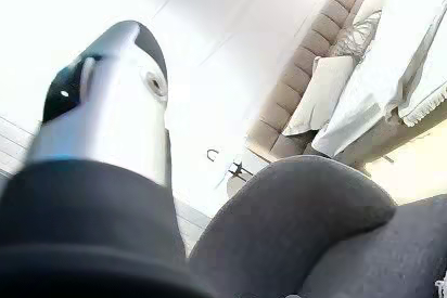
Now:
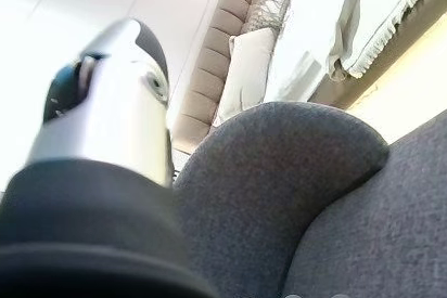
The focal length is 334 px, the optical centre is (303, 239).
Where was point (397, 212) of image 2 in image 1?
[381, 262]
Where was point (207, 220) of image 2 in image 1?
[252, 228]
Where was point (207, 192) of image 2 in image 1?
[257, 207]
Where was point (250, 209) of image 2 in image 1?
[285, 226]
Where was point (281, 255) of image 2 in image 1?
[302, 266]
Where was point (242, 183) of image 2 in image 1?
[283, 206]
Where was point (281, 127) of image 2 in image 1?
[318, 175]
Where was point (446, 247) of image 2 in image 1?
out of view
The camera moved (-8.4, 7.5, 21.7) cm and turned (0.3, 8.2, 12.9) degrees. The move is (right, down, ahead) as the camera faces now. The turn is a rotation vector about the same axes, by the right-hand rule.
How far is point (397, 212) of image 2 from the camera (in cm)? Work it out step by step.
Same point in image 1: (381, 262)
Lens distortion: small
Without the rotation = (381, 262) rotated by (-0.3, -8.2, -12.9) degrees = (336, 251)
Parallax in x = 336 - 397 = -61 px
Pixels from centre = 336 - 303 = 33 px
Depth = (focal length · move right - pixels from centre · move ahead) / parallax = (334 · (-8.4) - 33 · 21.7) / (-61) = (-2805.6 - 716.1) / (-61) = -3521.7 / (-61) = 57.7 cm
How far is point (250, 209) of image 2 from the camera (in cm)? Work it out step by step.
Same point in image 1: (285, 226)
Lens distortion: small
Without the rotation = (285, 226) rotated by (-0.3, -8.2, -12.9) degrees = (234, 237)
Parallax in y = 237 - 209 = 28 px
Pixels from centre = 237 - 239 = -2 px
Depth = (focal length · move down - pixels from centre · move ahead) / parallax = (334 · 7.5 - (-2) · 21.7) / 28 = (2505 - (-43.4)) / 28 = 2548.4 / 28 = 91.0 cm
